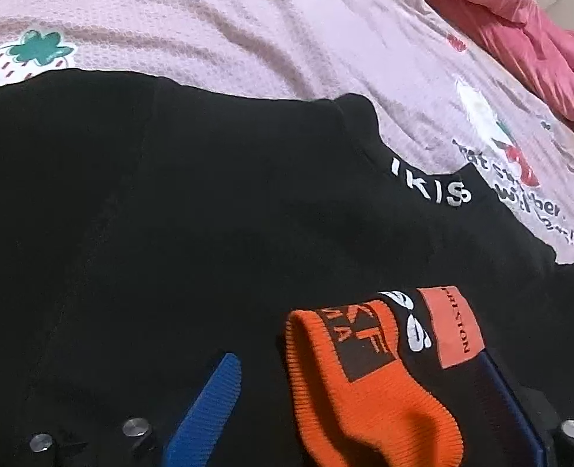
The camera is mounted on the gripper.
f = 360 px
Query: Okay, pixel (506, 271) versus pixel (206, 318): which one's closer to the camera?
(A) pixel (506, 271)
(B) pixel (206, 318)
Result: B
Query: If you measured straight from pixel (184, 283) to pixel (485, 141) with a ruler, what would you get?
(A) 14.5 in
(B) 106.4 in
(C) 54.7 in
(D) 28.1 in
Result: A
Query: Would you say pixel (240, 184) or pixel (485, 141) is farther from the camera?
(A) pixel (240, 184)
(B) pixel (485, 141)
Result: B
Query: Report the depth value at pixel (269, 50).
(A) 1.4 in
(B) 8.4 in
(C) 2.6 in
(D) 4.7 in
Result: B
Query: Could you check if pixel (184, 283) is closer to the camera than 8.4 in?
(A) Yes
(B) No
Result: A
Query: Estimate how far from the lens pixel (256, 274) is.
(A) 3.6 in
(B) 5.1 in
(C) 2.6 in
Result: B
